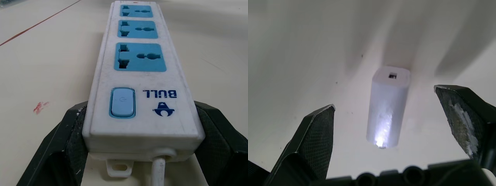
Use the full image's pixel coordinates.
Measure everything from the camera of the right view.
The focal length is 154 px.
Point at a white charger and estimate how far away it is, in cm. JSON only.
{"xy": [388, 106], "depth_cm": 9.2}
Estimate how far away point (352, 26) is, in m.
0.11
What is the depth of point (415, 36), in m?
0.10
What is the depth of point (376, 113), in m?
0.10
